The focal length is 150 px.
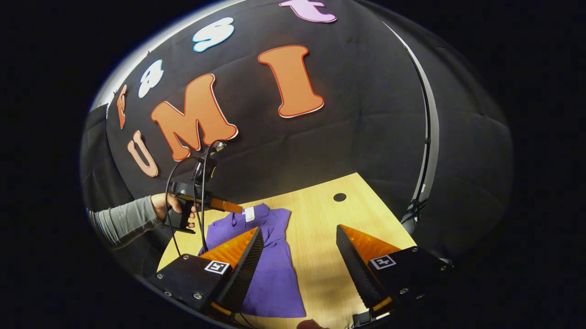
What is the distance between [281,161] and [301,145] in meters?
0.113

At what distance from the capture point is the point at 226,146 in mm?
506

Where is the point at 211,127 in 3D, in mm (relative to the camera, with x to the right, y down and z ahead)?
(-291, -164, 445)

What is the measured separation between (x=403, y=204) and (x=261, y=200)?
0.883m

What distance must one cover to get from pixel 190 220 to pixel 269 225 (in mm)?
603

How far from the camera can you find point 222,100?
395mm

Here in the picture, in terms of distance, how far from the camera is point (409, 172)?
0.603m

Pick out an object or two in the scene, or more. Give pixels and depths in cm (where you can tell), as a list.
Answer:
- black cable (167, 187)
- table (320, 237): 41.5 cm
- garment (270, 269): 32.9 cm
- grey sleeve (121, 223)

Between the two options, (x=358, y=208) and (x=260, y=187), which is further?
(x=260, y=187)

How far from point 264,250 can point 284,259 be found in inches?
3.40

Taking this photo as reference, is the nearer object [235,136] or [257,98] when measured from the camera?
[257,98]

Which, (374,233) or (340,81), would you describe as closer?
(374,233)

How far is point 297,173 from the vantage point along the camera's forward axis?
2.124 ft

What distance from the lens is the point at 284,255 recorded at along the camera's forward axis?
374mm

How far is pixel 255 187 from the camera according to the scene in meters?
0.676

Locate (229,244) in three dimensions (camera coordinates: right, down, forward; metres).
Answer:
(-0.056, 0.074, 0.103)

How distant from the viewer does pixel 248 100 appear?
41.2cm

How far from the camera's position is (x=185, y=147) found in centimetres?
47.4
